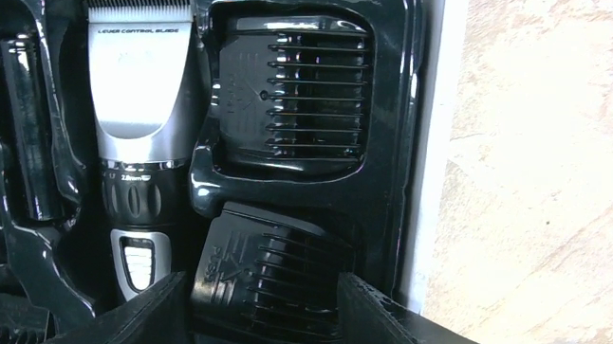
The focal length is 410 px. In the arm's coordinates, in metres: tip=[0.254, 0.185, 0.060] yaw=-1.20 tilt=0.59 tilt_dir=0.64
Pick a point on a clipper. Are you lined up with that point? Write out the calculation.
Clipper: pixel (149, 103)
Going straight down, the gripper lands at: (262, 286)
Offset right in the image ≈ -0.040 m
Offset up in the image ≈ 0.064 m
Image right, in the arm's axes = (cos(yaw), sin(yaw)) = (cos(-1.20), sin(-1.20)) = (0.362, -0.932)
Image up, in the arm's axes = (-sin(yaw), cos(yaw)) = (0.932, 0.362)
Move = offset right × image right + offset up × image up = -0.040 × (0.362, -0.932) + 0.064 × (0.932, 0.362) = (0.045, 0.060) m
New position = tip + move = (0.254, 0.185) + (0.045, 0.060) = (0.299, 0.245) m
Length of the move = √(0.045² + 0.060²) = 0.075 m
Lined up (within 0.02 m)? 0.075 ≥ 0.02, so no
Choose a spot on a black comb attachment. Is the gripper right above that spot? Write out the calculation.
Black comb attachment: pixel (275, 260)
Going straight down, the gripper lands at: (262, 286)
Offset right in the image ≈ 0.006 m
Offset up in the image ≈ 0.012 m
Image right, in the arm's axes = (cos(yaw), sin(yaw)) = (cos(-1.20), sin(-1.20)) = (0.362, -0.932)
Image up, in the arm's axes = (-sin(yaw), cos(yaw)) = (0.932, 0.362)
Move = offset right × image right + offset up × image up = 0.006 × (0.362, -0.932) + 0.012 × (0.932, 0.362) = (0.013, -0.001) m
New position = tip + move = (0.254, 0.185) + (0.013, -0.001) = (0.267, 0.184) m
Length of the move = √(0.013² + (-0.001)²) = 0.013 m
Lined up (within 0.02 m)? 0.013 < 0.02, so yes
